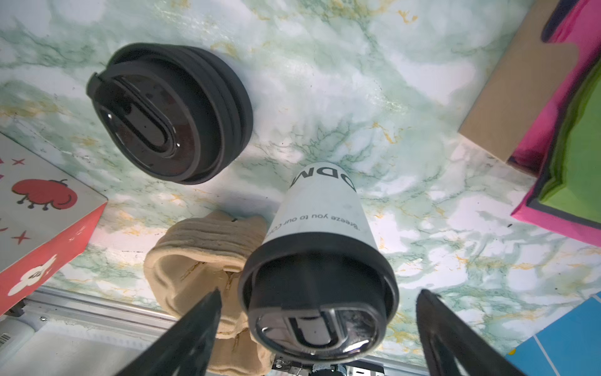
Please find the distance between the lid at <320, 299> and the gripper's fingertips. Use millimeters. 15 millimeters.
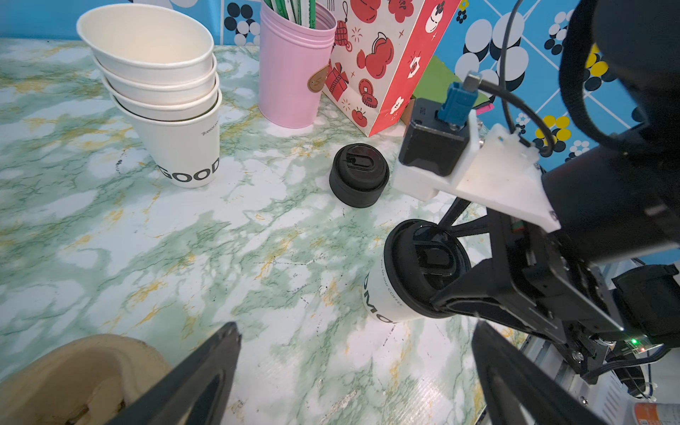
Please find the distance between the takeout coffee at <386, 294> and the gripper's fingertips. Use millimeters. 143 millimeters.
